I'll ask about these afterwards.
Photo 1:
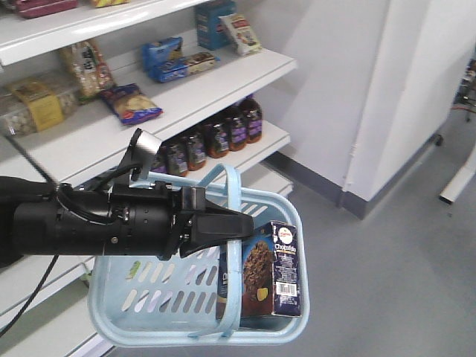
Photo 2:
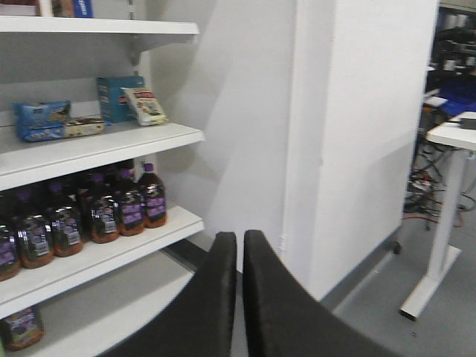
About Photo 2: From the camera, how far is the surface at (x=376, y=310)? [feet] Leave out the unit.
4.8
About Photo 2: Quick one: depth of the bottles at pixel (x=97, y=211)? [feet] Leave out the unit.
3.4
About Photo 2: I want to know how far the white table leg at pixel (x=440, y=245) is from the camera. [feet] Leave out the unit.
5.2
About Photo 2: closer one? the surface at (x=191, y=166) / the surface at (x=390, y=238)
surface at (x=191, y=166)
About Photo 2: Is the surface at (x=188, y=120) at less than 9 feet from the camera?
yes
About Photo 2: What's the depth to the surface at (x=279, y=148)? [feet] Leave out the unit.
3.9
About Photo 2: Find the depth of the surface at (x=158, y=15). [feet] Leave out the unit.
4.6
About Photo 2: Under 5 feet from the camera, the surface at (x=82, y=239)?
yes
